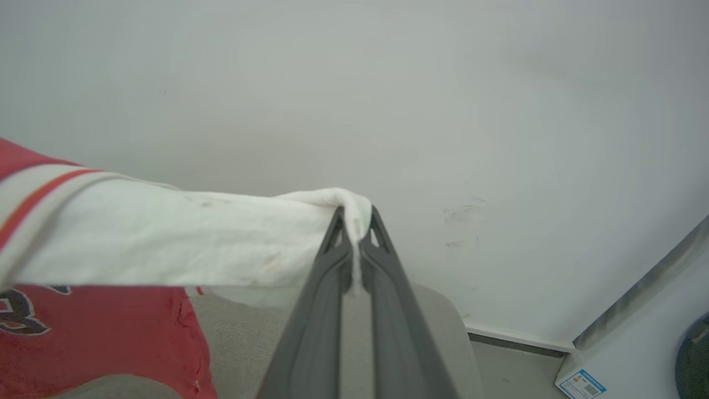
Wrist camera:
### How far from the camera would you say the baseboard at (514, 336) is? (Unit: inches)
Roughly 33.1 inches.

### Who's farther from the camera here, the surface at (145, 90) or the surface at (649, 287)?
The surface at (649, 287).

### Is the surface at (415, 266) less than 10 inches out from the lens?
No.

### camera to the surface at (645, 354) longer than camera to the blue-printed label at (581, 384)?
No.

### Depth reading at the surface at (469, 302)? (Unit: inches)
Roughly 31.3 inches.

